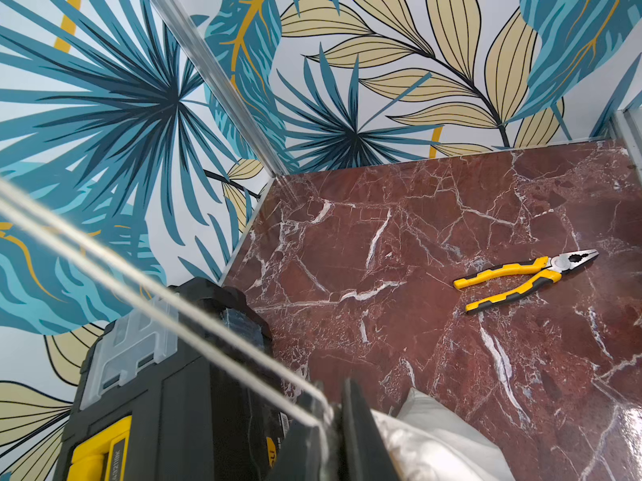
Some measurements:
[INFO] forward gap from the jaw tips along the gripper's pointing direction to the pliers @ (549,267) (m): 0.241
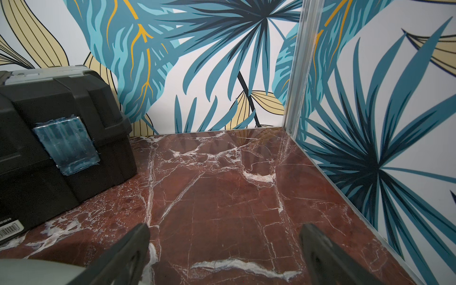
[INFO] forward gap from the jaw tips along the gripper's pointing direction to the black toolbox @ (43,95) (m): 0.138
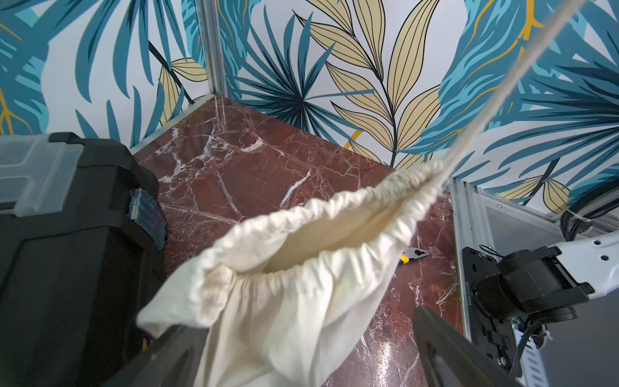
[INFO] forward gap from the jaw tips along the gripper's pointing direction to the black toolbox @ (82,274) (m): 0.061
